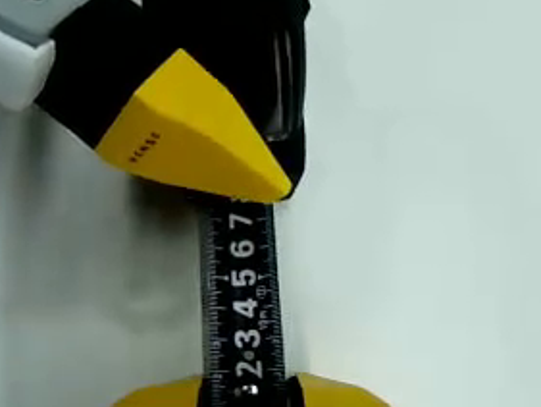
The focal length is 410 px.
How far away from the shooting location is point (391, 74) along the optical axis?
176 mm

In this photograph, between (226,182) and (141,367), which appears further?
(141,367)

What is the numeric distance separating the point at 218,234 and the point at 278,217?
1.12 inches

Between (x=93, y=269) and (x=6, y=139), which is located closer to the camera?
(x=93, y=269)

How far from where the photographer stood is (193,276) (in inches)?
5.57

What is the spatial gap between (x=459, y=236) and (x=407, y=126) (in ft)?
0.169

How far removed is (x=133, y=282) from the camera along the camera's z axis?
140 mm

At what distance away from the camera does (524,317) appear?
13.3cm

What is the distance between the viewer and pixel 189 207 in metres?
0.152

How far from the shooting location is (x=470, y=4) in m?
0.198

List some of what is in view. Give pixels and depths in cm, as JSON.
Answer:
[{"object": "case", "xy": [243, 37], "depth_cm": 9.6}]

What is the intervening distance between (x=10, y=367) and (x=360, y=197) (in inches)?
6.02

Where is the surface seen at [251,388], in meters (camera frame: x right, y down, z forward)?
(-0.005, 0.054, 0.110)

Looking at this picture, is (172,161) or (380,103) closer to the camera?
(172,161)

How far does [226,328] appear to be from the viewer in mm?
116

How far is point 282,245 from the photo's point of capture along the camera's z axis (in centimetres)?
14.6

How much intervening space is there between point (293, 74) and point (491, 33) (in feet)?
0.517

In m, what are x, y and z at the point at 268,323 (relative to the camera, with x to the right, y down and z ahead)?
(0.000, 0.036, 0.118)
